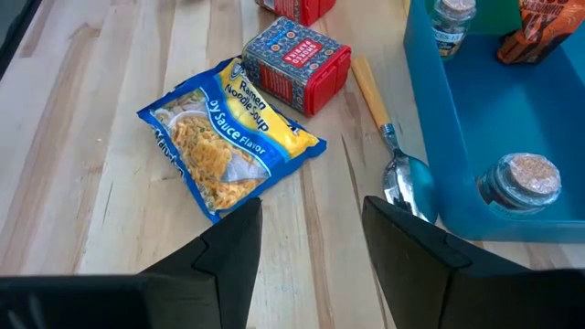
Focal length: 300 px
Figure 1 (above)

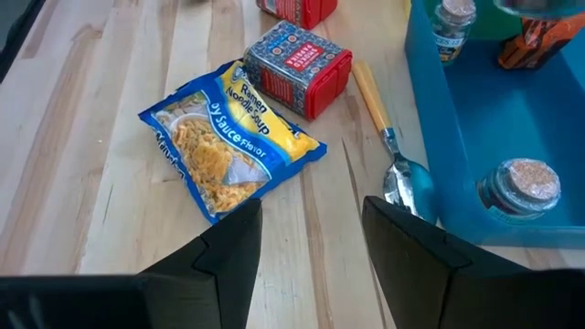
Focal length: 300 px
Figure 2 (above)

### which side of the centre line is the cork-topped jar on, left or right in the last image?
right

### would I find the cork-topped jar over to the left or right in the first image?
right

